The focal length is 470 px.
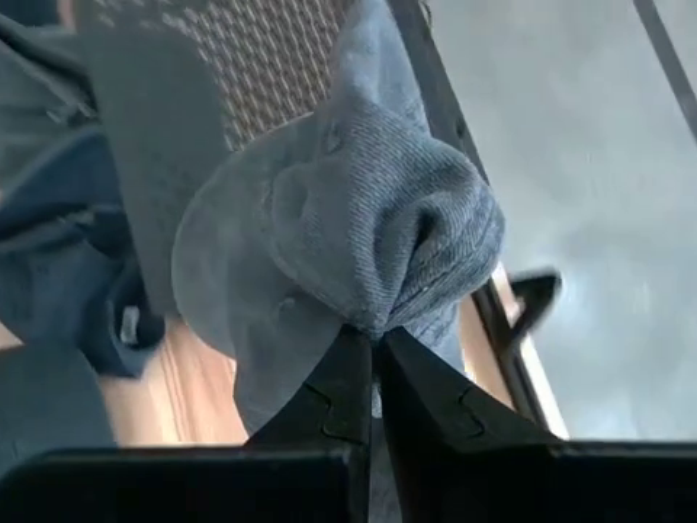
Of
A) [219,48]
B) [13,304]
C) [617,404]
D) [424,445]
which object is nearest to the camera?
[424,445]

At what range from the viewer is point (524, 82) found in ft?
4.956

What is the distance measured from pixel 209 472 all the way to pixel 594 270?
1.604 metres

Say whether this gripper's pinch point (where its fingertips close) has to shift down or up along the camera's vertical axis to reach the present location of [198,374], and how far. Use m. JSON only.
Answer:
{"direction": "down", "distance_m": 0.085}

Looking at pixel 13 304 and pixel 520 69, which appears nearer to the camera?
pixel 13 304

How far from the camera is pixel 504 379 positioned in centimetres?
46.5

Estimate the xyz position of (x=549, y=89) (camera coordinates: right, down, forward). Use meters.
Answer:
(0.640, -0.549, 1.521)

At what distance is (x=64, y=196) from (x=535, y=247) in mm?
1310

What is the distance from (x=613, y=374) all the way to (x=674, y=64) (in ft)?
3.482

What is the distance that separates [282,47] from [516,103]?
1.333 metres

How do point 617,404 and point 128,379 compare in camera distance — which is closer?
point 128,379

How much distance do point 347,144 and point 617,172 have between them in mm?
1657

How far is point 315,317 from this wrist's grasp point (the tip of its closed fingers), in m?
0.016

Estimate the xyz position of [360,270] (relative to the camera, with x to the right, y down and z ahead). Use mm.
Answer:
(3, 2, 104)

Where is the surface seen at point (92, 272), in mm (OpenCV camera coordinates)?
(-222, 9, 400)

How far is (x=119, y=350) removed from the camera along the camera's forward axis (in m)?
0.394

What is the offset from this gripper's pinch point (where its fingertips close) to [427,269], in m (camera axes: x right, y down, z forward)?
(0.011, -0.017, 0.002)

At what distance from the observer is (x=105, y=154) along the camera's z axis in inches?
15.89

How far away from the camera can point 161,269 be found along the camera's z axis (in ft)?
0.964

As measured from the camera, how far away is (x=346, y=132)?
0.118 meters

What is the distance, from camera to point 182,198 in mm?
300

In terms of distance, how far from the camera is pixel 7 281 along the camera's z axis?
39.0cm

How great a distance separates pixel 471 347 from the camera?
0.467m

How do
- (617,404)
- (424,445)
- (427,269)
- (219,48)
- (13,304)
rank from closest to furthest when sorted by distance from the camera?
(424,445)
(427,269)
(219,48)
(13,304)
(617,404)

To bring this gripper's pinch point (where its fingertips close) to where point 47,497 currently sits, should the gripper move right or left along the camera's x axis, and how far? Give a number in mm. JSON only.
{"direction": "left", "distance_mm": 30}

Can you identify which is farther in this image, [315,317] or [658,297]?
[658,297]

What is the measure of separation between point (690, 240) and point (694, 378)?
42.8 cm
